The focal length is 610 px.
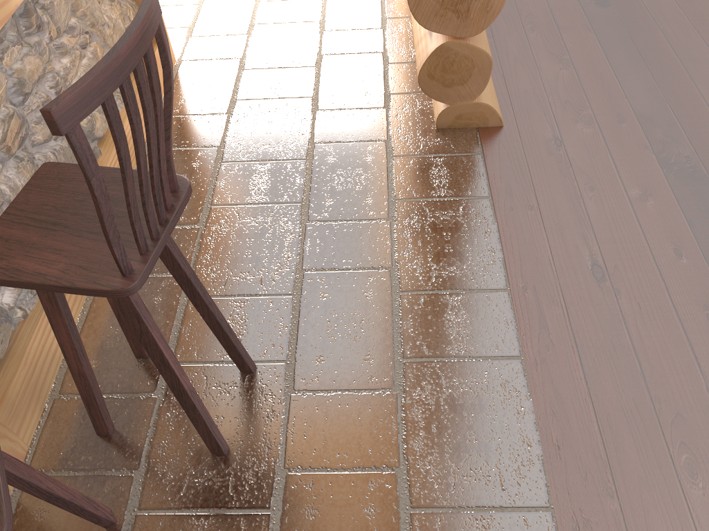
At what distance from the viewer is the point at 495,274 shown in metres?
2.38

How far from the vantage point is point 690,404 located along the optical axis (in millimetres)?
1980

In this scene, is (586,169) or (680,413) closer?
(680,413)

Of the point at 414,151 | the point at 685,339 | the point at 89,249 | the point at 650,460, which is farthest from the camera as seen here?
the point at 414,151

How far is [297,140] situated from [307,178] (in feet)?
0.98

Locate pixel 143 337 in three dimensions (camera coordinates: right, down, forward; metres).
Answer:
(-0.53, 0.18, 1.56)

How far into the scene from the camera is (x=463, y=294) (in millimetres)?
2322

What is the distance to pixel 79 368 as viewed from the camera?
1.73 meters

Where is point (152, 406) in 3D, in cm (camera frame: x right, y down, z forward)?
(-68, 48, 208)

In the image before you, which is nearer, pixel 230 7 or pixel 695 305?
pixel 695 305

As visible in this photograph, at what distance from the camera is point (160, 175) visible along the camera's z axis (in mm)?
1374

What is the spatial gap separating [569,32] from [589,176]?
1.28 meters

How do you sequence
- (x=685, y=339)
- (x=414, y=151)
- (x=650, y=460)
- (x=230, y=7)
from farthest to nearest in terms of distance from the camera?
(x=230, y=7) > (x=414, y=151) > (x=685, y=339) > (x=650, y=460)

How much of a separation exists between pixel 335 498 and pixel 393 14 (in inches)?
118

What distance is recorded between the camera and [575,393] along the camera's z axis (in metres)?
2.03

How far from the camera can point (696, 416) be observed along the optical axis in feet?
6.40

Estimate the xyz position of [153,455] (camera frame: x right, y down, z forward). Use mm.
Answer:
(-642, 609, 1960)

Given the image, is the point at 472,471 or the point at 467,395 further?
the point at 467,395

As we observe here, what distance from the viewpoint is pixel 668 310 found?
2.23 meters

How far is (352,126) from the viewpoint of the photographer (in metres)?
3.06

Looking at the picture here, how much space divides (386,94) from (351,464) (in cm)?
202

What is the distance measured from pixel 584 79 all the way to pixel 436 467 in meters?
2.29

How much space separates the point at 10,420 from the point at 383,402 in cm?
117
